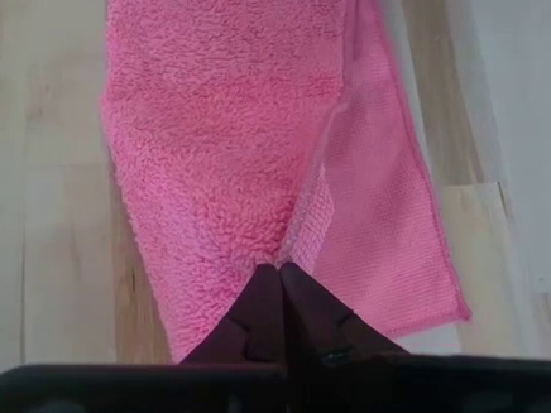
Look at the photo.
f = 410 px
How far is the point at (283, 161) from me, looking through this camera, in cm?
The camera is 20.0 cm from the point at (283, 161).
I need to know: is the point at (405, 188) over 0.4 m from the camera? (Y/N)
N.
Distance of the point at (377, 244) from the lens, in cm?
21.6 cm from the camera.
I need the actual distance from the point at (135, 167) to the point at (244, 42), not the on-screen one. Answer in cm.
The distance is about 8.9 cm.
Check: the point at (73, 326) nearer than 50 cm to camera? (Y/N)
Y.
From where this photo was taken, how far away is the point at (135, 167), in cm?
I'd estimate 18.9 cm.
